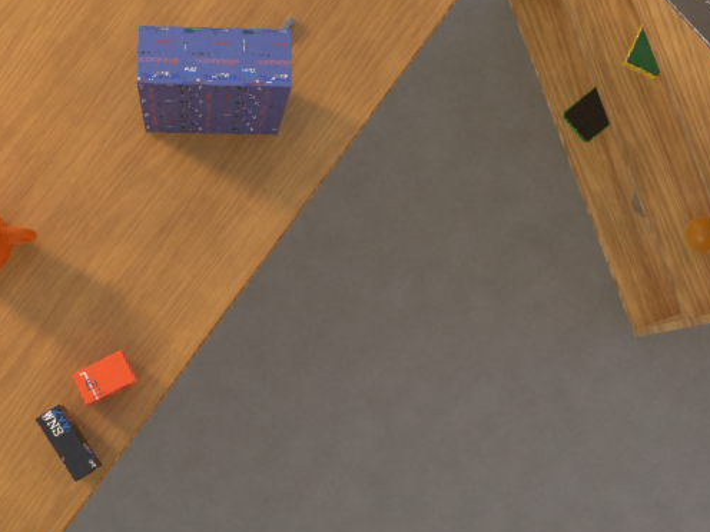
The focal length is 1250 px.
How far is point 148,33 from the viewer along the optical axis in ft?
4.275

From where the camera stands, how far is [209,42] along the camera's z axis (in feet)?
4.298

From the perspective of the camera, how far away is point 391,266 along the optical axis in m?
2.427

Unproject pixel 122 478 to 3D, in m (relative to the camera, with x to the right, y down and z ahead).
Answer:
(-0.436, 0.399, 2.313)

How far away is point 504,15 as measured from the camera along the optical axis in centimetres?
251.9

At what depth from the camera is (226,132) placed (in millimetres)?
1517

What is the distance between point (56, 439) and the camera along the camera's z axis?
1386 millimetres

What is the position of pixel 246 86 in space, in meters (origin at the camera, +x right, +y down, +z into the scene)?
(-0.114, -0.189, 1.311)

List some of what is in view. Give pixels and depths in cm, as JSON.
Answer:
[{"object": "box", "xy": [105, 378], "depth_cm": 141.0}]

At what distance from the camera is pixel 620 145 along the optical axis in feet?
7.313

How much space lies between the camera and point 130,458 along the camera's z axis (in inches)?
91.30
